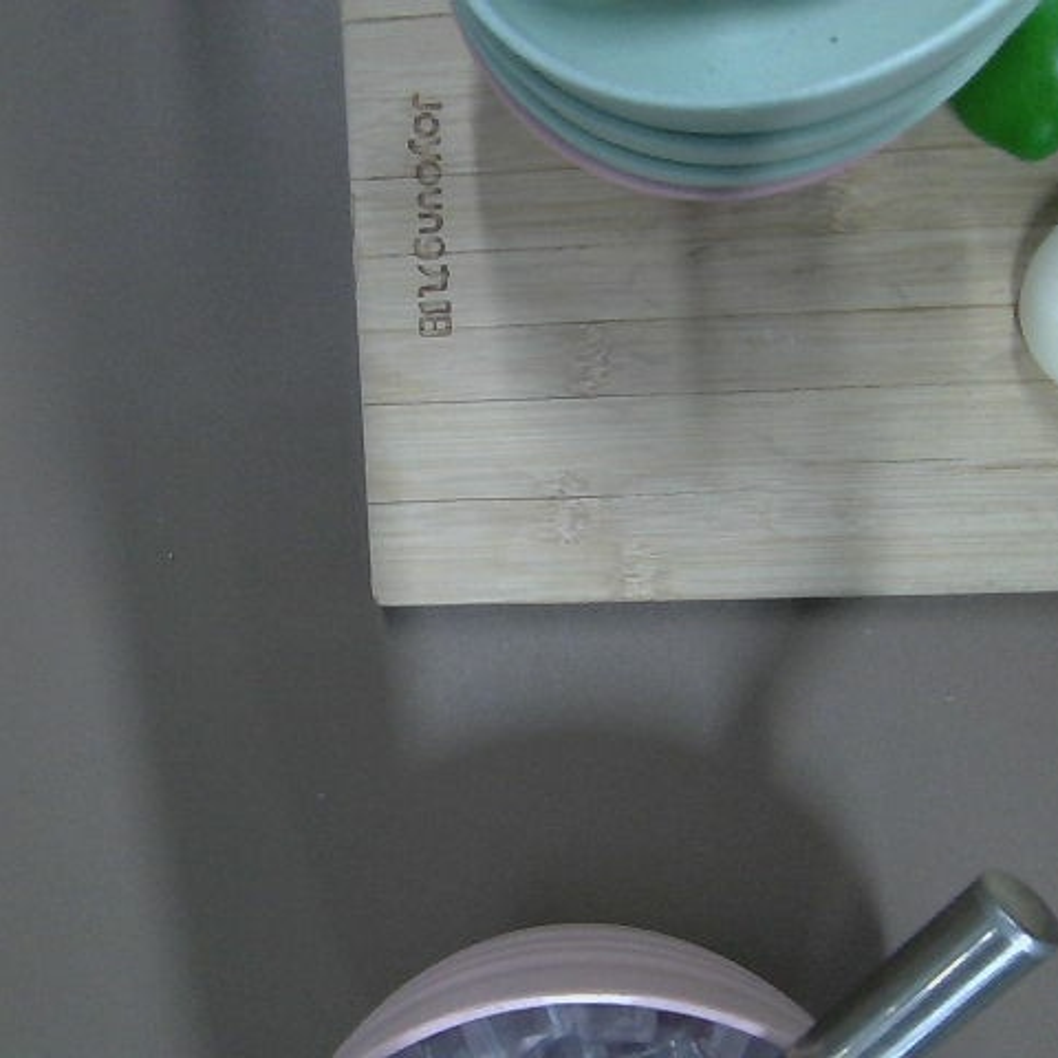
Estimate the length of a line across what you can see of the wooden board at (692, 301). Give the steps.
Physical span ≈ 19.4 cm
Edge pixels: (358, 301), (1012, 301)
Span in pixels = 1012 - 358 = 654 px
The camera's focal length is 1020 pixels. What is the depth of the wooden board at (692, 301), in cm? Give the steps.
Depth = focal length * physical span / span in pixels = 1020 * 19.4 / 654 = 30.3 cm
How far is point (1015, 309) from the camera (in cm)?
29.8
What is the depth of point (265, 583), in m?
0.340
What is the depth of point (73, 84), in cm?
32.2
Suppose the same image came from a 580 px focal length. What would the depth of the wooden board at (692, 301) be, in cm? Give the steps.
Depth = focal length * physical span / span in pixels = 580 * 19.4 / 654 = 17.2 cm
